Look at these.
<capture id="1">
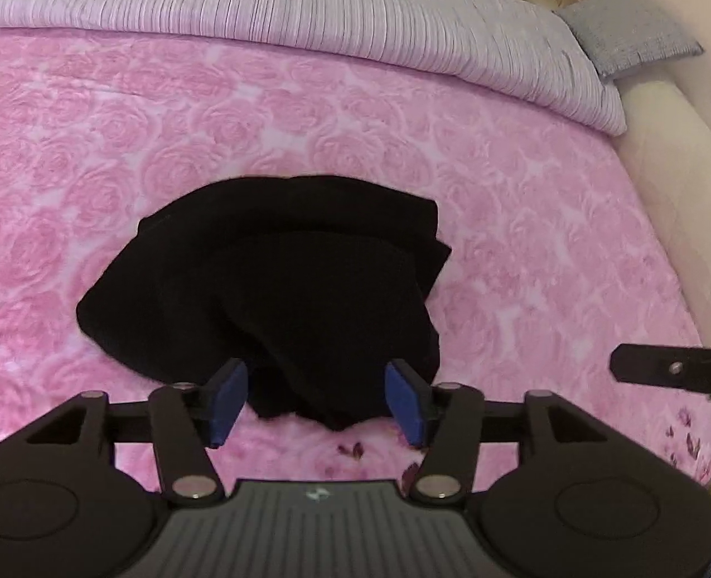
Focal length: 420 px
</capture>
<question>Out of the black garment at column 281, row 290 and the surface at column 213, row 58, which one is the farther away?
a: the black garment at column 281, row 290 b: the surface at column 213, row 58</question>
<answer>b</answer>
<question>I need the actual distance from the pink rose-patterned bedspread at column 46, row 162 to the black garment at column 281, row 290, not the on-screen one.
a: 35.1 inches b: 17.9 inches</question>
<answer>b</answer>
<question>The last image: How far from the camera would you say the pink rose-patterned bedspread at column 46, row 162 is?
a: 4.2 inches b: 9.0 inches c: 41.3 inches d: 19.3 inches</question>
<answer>d</answer>
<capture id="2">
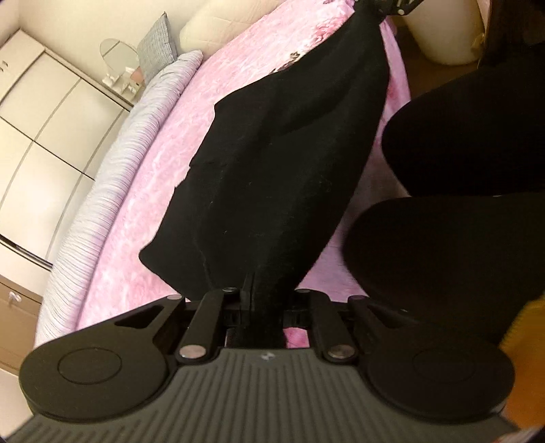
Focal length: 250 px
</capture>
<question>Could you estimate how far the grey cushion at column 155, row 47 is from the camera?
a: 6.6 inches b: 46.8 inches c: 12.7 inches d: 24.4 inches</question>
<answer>b</answer>
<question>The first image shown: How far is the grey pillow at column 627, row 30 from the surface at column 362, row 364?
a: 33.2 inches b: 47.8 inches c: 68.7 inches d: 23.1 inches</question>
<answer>b</answer>
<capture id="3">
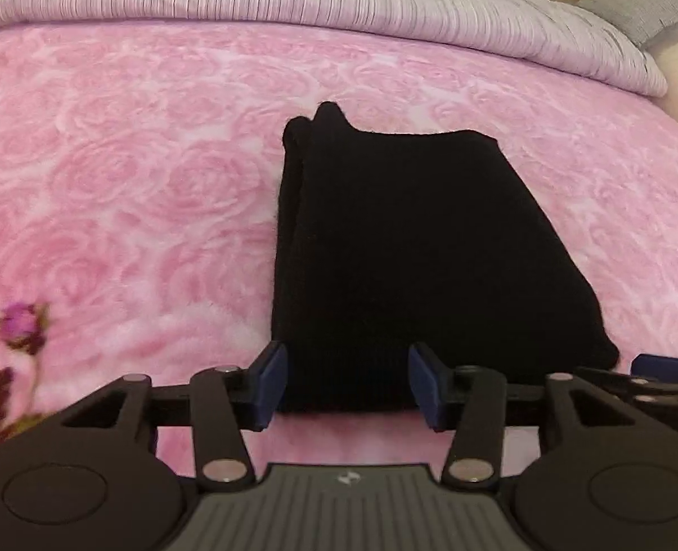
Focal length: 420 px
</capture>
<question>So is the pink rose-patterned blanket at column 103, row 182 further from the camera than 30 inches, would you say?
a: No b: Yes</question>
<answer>a</answer>
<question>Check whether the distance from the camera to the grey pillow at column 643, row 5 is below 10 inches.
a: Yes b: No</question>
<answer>b</answer>
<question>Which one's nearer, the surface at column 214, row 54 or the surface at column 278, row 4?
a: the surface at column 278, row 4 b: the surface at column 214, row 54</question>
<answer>b</answer>
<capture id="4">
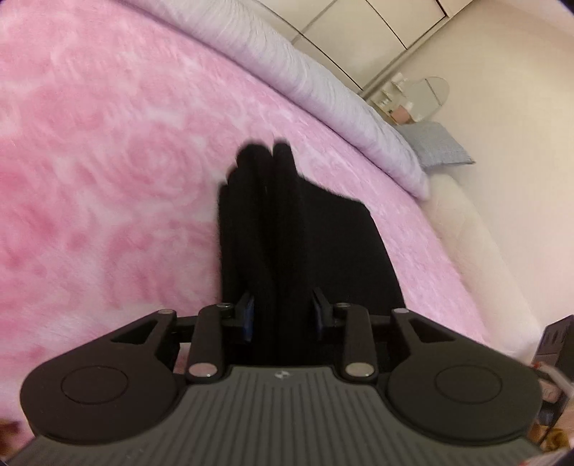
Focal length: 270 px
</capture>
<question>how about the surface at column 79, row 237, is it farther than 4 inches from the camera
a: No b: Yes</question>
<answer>b</answer>
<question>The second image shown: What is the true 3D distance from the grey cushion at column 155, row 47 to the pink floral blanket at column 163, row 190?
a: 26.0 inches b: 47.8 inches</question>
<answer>b</answer>
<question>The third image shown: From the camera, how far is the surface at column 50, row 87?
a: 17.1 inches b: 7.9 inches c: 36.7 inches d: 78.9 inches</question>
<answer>a</answer>
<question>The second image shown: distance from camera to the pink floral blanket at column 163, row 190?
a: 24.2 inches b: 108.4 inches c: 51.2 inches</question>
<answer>a</answer>
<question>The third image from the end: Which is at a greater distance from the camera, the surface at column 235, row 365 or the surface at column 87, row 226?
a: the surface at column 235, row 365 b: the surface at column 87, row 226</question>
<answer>b</answer>
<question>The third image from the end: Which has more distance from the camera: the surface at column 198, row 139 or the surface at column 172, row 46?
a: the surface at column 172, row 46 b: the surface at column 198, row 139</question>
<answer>a</answer>
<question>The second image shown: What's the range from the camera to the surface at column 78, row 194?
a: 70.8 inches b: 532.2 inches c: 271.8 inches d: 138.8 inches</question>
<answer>a</answer>
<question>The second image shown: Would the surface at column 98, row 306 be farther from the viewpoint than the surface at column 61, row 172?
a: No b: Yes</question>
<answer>a</answer>
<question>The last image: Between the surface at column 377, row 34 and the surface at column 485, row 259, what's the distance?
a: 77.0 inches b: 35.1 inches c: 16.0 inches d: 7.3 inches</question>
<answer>a</answer>
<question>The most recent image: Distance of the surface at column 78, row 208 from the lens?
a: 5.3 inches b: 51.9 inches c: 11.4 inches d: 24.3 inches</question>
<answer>a</answer>
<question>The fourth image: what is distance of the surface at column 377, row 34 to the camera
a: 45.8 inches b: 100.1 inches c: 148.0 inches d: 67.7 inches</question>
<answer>d</answer>
